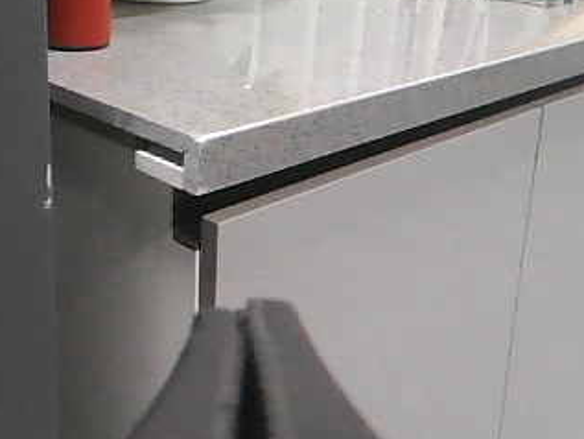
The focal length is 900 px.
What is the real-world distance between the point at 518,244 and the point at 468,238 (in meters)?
0.119

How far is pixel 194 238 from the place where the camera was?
0.680m

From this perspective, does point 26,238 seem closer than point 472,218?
Yes

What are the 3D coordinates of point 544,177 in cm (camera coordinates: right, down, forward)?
(28.9, -4.9, 107.0)

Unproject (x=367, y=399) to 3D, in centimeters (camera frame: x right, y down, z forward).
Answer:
(7.1, 16.9, 89.9)

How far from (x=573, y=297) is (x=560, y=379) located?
0.117 meters

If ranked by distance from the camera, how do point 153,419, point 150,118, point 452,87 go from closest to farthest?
point 153,419 → point 150,118 → point 452,87

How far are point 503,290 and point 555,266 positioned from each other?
13.0 centimetres

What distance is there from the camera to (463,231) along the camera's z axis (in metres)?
0.953

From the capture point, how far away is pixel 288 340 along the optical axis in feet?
0.339

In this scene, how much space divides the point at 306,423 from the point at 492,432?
1109 mm

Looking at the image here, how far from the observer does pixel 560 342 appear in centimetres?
123.4

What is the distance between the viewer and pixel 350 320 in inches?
32.94

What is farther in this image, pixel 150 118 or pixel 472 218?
pixel 472 218

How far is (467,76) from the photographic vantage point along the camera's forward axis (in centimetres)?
89.0

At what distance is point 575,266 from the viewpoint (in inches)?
47.51

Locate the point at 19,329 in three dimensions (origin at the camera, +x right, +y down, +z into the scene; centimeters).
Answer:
(-15.0, 6.0, 50.1)

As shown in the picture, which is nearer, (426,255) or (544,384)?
(426,255)

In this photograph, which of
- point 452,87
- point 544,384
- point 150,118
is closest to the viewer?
point 150,118

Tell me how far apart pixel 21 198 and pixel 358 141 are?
36.0 cm

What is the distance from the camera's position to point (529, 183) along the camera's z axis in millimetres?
1049

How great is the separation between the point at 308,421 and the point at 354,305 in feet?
2.471

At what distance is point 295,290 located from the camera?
76.3 cm
